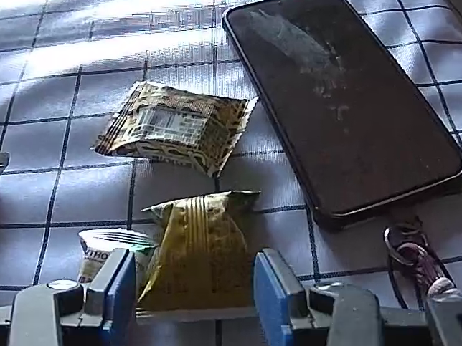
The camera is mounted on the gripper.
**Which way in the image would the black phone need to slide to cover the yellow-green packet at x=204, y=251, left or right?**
Left.

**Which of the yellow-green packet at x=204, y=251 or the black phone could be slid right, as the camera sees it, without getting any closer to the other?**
The black phone.

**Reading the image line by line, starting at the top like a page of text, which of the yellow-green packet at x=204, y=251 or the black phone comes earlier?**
The black phone.

